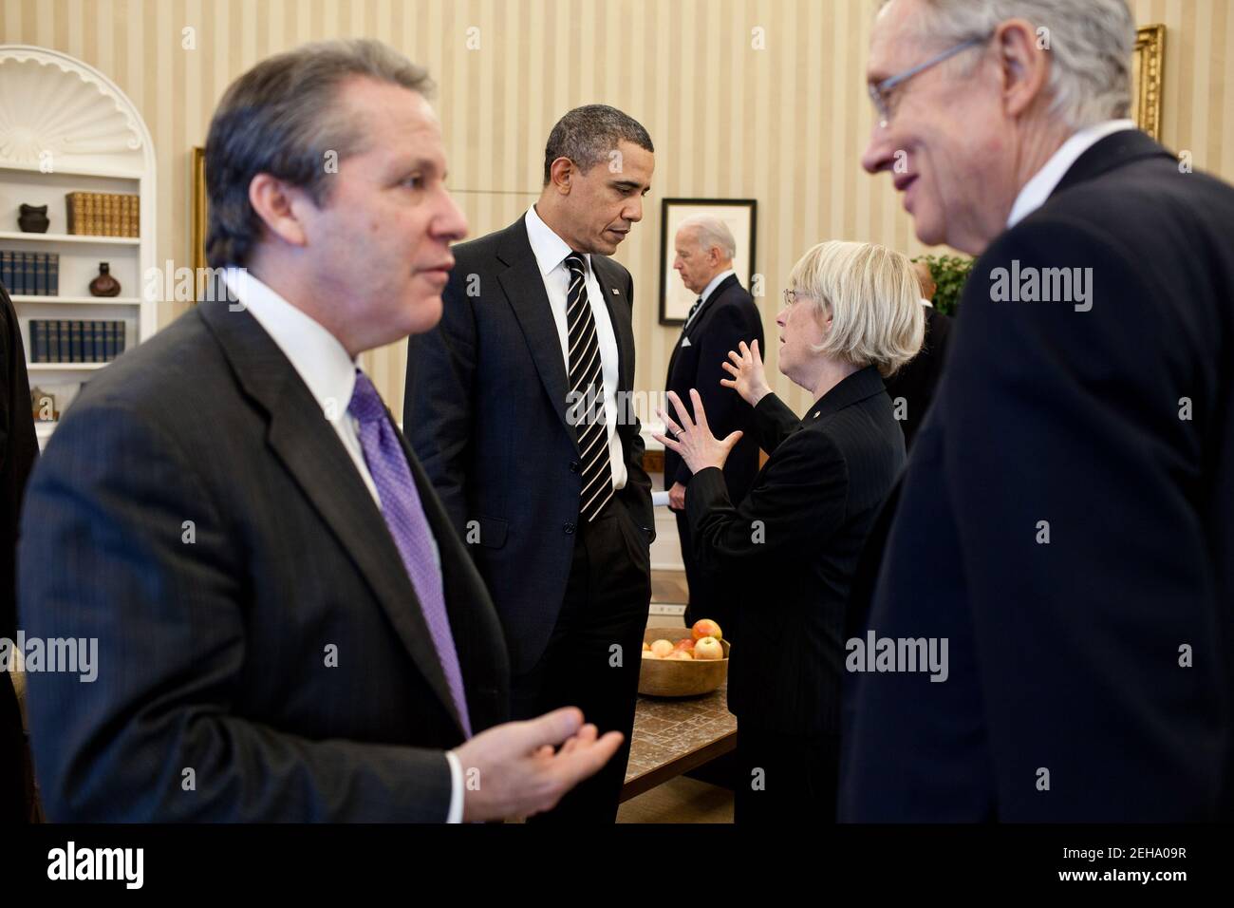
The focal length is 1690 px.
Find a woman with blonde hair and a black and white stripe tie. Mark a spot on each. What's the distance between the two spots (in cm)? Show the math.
Woman with blonde hair: at (800, 514), depth ≈ 250.6 cm
Black and white stripe tie: at (588, 394), depth ≈ 286.1 cm
Difference across the image ≈ 37.2 cm
Depth difference = 286.1 − 250.6 = 35.5 cm
Straight-line distance = √(difference across the image² + depth difference²) = √(37.2² + 35.5²) = 51.4 cm
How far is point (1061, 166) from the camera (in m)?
1.736
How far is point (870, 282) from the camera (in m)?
2.627
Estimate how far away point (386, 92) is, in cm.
185.1
